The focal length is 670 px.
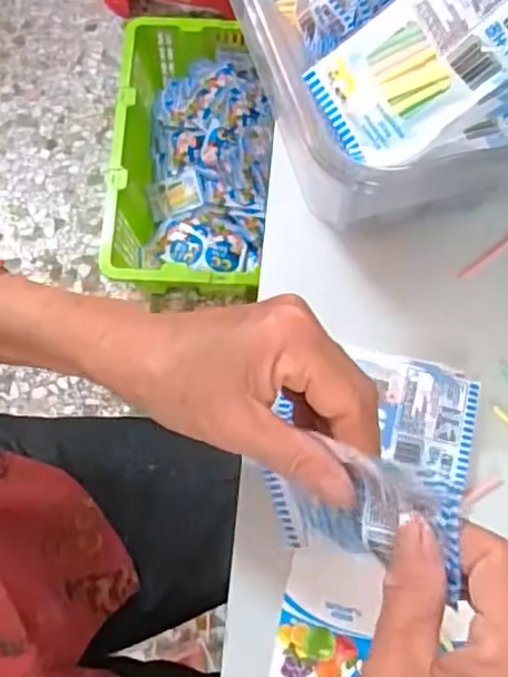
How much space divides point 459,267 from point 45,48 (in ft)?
3.58

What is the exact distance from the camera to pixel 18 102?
119.8 cm

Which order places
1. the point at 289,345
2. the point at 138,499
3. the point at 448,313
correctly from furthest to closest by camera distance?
the point at 138,499, the point at 448,313, the point at 289,345

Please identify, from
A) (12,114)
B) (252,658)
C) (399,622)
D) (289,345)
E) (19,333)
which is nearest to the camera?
(399,622)

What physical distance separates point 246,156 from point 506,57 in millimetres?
845

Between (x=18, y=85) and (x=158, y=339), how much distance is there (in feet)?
3.64

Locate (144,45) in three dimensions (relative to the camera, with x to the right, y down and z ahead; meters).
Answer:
(-0.183, -0.491, 1.069)

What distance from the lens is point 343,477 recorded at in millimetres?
285

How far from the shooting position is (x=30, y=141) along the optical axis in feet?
3.83

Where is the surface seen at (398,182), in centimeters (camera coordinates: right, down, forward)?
(9.2, -10.0, 42.1)

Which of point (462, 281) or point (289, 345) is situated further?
point (462, 281)

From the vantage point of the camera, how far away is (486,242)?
43.5 centimetres

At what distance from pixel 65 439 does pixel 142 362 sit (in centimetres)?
27.8

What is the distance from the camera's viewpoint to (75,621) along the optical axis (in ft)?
1.43

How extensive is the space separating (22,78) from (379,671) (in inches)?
48.92

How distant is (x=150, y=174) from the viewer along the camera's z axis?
3.759ft

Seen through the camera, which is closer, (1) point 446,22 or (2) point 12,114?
(1) point 446,22

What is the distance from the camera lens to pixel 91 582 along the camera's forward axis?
0.49 meters

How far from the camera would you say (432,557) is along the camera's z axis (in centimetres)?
25.5

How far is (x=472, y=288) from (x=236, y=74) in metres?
0.82

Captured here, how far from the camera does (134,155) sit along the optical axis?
1.09 metres

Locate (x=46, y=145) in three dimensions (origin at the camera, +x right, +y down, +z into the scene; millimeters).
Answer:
(-373, -348, 1167)

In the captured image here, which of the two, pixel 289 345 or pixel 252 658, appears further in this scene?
pixel 252 658
